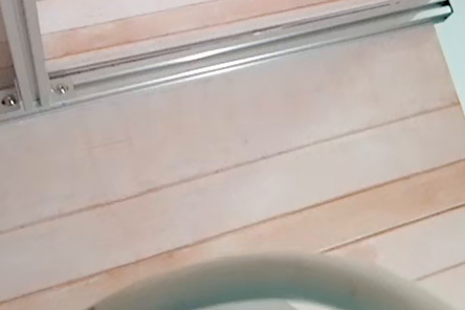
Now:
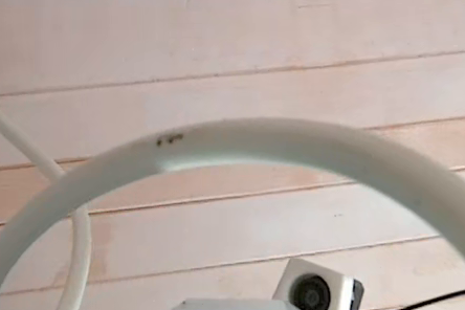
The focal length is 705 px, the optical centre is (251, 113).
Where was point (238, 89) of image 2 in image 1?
[43, 237]
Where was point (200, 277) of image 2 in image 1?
out of view
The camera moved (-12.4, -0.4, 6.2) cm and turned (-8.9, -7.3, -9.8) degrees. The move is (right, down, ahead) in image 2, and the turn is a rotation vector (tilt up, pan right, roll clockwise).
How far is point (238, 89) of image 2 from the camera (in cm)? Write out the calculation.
Same point in image 1: (43, 237)
Lens distortion: small, but non-square pixels can throw off triangulation
Estimated depth ≈ 76.1 cm
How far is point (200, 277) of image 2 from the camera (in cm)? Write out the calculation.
Same point in image 1: out of view, so can't triangulate
Estimated depth ≈ 73.8 cm
